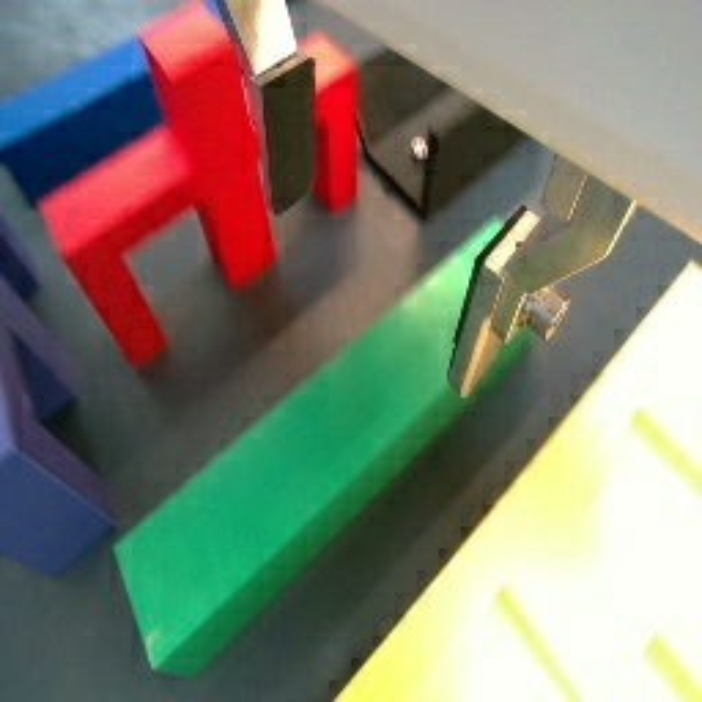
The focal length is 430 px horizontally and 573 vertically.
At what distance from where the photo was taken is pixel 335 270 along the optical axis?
0.253 meters

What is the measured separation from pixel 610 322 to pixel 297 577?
18.9 centimetres

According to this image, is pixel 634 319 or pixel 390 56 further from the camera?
pixel 390 56

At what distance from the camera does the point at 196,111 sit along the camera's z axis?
18.0cm

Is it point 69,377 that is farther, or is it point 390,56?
point 390,56

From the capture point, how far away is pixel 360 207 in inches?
10.78

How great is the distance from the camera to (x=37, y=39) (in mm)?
310

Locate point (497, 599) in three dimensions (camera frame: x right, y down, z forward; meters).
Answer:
(0.046, 0.055, 0.128)

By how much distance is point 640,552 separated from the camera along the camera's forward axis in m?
0.138

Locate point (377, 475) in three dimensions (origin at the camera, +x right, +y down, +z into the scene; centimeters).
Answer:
(1.4, 3.8, 17.9)

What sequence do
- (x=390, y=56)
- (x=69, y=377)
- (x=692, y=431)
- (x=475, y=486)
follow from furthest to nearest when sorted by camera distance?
(x=390, y=56), (x=69, y=377), (x=475, y=486), (x=692, y=431)

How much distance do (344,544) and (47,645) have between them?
0.413ft

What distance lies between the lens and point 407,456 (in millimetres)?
192

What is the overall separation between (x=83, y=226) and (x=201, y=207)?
5.7cm

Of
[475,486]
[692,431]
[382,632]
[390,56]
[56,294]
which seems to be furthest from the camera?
[390,56]

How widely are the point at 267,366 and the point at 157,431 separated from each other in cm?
6.0

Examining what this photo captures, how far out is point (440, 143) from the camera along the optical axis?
0.756 ft

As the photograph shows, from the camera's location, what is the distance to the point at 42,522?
0.539 ft

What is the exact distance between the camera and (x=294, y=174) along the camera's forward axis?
142 mm

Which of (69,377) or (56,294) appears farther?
(56,294)

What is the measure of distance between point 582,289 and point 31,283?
1.050ft

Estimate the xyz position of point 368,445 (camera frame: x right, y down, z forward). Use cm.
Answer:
(1.0, 2.7, 16.7)
